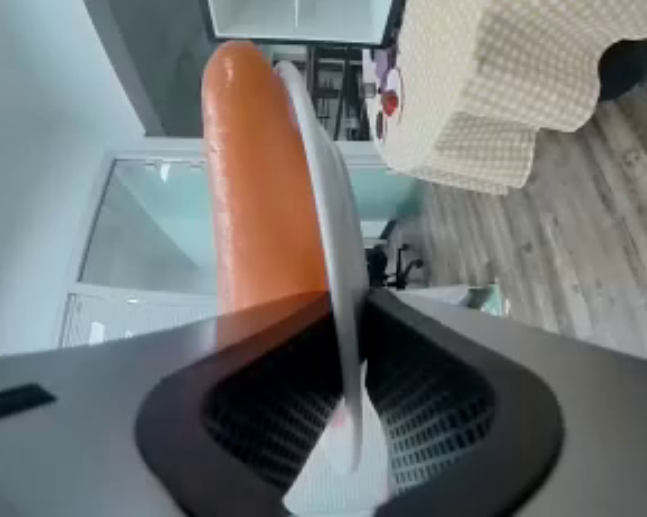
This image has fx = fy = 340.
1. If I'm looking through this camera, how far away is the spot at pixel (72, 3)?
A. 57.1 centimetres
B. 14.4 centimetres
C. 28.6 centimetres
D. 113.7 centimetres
D
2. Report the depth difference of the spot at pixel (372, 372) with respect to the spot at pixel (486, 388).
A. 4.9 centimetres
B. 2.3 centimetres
A
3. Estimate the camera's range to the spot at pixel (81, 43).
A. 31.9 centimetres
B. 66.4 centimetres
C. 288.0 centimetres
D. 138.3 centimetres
D
